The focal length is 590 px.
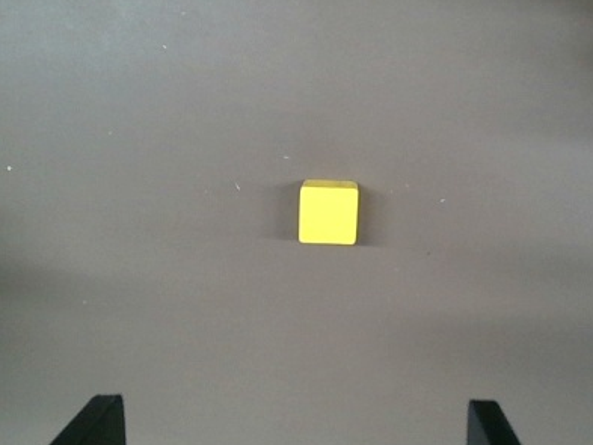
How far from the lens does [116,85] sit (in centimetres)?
54.7

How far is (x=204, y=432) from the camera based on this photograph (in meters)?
0.616

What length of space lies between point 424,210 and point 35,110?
37.6 cm

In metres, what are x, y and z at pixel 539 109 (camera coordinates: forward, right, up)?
(0.512, 0.221, 0.103)

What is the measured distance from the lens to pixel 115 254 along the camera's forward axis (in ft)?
1.913

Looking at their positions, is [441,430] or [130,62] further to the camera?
[441,430]

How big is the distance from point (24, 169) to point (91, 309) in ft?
0.492

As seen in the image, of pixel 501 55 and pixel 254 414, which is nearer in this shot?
pixel 501 55

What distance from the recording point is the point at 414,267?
0.556 meters

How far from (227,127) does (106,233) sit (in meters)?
0.158

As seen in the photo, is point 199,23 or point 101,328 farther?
point 101,328

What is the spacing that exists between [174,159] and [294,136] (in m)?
0.116

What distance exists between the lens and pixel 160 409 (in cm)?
61.5

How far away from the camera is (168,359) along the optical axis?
60.2 cm

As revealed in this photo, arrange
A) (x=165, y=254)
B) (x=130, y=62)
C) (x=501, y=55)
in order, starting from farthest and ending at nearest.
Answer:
(x=165, y=254)
(x=130, y=62)
(x=501, y=55)

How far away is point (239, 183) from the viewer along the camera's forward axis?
0.555 metres

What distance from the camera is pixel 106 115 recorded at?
0.554m

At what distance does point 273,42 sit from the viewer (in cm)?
52.4

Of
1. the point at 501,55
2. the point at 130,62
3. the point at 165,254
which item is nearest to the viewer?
the point at 501,55

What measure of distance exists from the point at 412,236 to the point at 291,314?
14.1cm

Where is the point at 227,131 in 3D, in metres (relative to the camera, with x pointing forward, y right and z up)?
(0.546, -0.064, 0.084)

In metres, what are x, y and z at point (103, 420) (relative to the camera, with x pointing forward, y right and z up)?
(0.142, -0.045, -0.046)

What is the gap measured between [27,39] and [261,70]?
0.712ft
